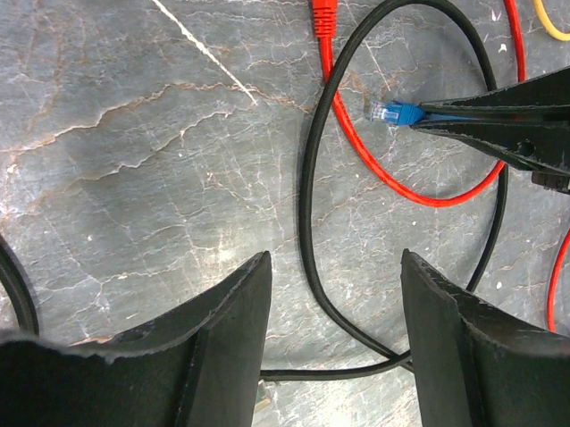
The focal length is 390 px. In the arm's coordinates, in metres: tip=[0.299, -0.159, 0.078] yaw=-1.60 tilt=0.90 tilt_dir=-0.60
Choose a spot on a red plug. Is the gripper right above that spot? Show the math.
Red plug: at (323, 16)
Going straight down, the gripper lands at: (262, 230)
Offset right in the image ≈ 0.032 m
Offset up in the image ≈ 0.111 m
Image right, in the arm's axes = (cos(yaw), sin(yaw)) = (cos(-1.60), sin(-1.60)) = (-0.029, -1.000)
Image up, in the arm's axes = (-sin(yaw), cos(yaw)) = (1.000, -0.029)
Move = offset right · image right + offset up · image up = 0.032 · (-0.029, -1.000) + 0.111 · (1.000, -0.029) = (0.110, -0.035) m
Goal = tip + move = (0.299, -0.159) + (0.110, -0.035) = (0.409, -0.194) m
Length of the move = √(0.110² + (-0.035)²) = 0.115 m
Lined up (within 0.02 m)? 0.115 ≥ 0.02, so no
